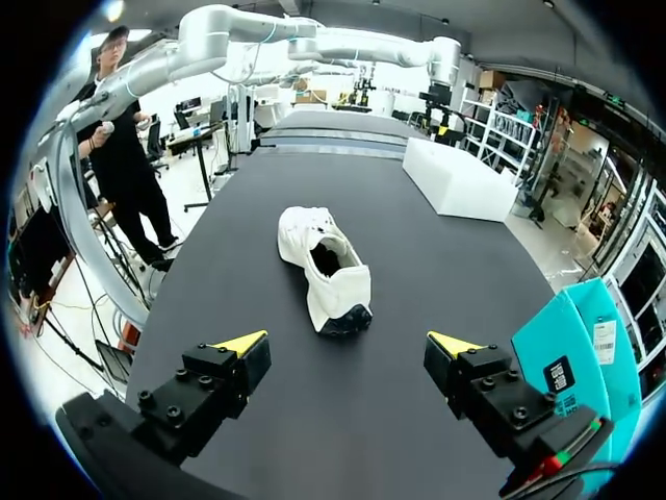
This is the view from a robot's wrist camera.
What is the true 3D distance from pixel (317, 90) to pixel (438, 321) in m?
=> My estimate is 4.430m.
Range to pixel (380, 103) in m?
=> That's 3.228m.
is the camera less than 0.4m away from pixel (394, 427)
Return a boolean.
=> true
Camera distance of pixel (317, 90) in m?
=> Somewhere near 3.245m.
